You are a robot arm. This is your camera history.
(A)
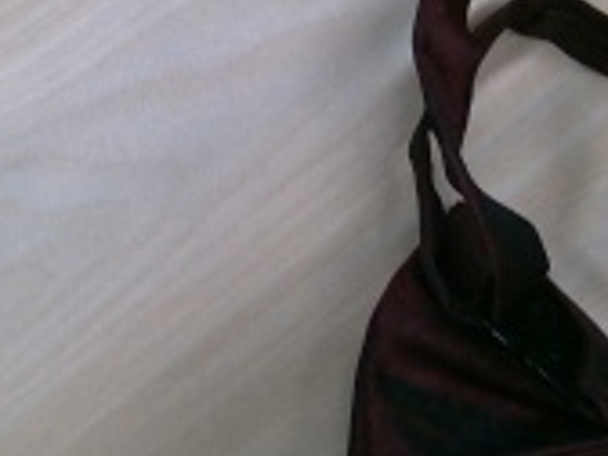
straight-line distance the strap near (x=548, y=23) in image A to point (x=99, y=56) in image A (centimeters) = 10.1
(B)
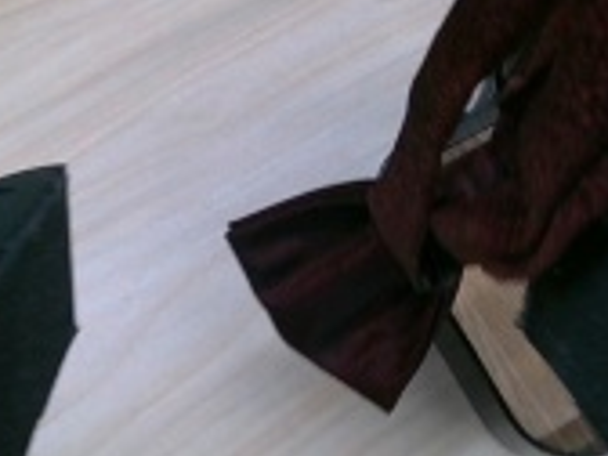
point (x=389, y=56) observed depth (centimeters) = 27.5
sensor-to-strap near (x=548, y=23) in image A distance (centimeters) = 17.6
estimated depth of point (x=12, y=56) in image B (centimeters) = 27.4
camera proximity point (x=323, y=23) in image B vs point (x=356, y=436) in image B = point (x=356, y=436) in image B
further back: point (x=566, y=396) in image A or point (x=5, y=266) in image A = point (x=5, y=266) in image A
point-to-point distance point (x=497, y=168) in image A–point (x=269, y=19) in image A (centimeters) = 6.1
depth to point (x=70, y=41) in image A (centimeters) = 17.7
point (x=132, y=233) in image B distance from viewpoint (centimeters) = 25.3
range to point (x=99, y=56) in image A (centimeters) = 17.7
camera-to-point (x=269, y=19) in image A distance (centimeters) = 17.9
